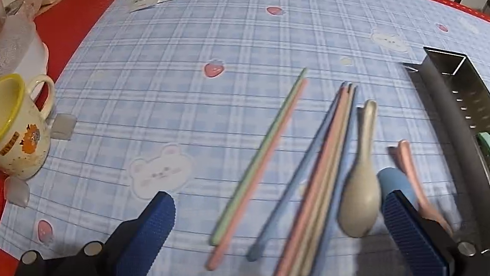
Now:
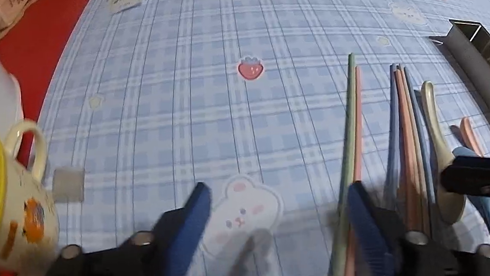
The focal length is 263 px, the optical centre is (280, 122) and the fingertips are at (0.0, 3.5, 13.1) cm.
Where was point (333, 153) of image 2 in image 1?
[251, 144]
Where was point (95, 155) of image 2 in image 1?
[87, 111]
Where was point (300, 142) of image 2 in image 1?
[228, 129]
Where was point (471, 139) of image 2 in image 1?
[406, 164]
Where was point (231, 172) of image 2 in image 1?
[169, 140]
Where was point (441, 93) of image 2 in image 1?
[391, 115]
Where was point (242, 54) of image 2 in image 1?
[212, 56]
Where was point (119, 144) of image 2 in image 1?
[105, 106]
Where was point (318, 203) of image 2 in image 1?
[223, 178]
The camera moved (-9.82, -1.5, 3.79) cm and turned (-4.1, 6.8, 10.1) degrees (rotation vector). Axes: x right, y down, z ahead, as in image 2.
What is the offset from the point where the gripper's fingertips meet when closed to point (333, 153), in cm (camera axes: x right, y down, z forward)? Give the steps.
Same point in image 1: (251, 144)
Lens distortion: small
With the camera's turn undone = (251, 144) rotated by (4.1, -6.8, -10.1) degrees = (222, 133)
Parallax in x = 222 − 333 = -111 px
Pixels from centre = 222 − 280 = -58 px
Depth = (focal length × move right − pixels from centre × move ahead) / parallax = (263 × (-9.82) − (-58) × 3.79) / (-111) = (-2582.66 − (-219.82)) / (-111) = -2362.84 / (-111) = 21.3 cm
Right of the camera = (x − centre x) × depth / focal length = (333 − 280) × 21.3 / 263 = 4.3 cm
Down from the camera = (y − centre y) × depth / focal length = (153 − 122) × 21.3 / 263 = 2.5 cm
Offset = (right, down, depth) − fingertips = (4.3, 2.5, 21.3) − (0.0, 3.5, 13.1) = (4.3, -1.0, 8.2) cm
Between the fingers? no
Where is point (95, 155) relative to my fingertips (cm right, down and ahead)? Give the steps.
Same point in image 1: (87, 111)
Lens distortion: too large to triangulate
Estimated depth ≈ 18.4 cm
Right of the camera ≈ -16.0 cm
Down from the camera ≈ 2.9 cm
Offset = (right, down, depth) − fingertips = (-16.0, 2.9, 18.4) − (0.0, 3.5, 13.1) = (-16.0, -0.6, 5.3) cm
Between the fingers? no
